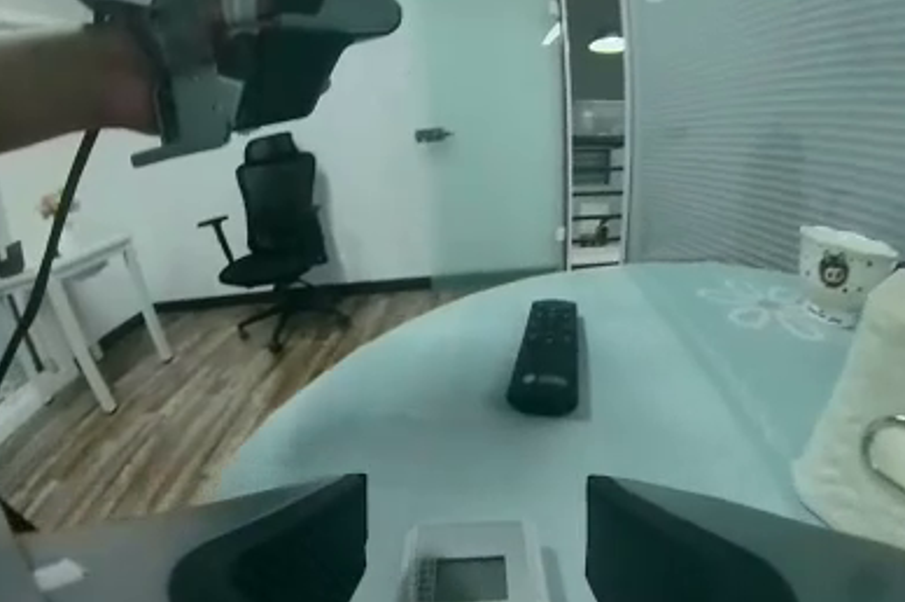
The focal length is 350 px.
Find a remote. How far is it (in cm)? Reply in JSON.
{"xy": [546, 372], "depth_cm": 22.5}
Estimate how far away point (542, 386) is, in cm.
21.7
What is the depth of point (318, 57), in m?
0.189
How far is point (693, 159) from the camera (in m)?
0.838
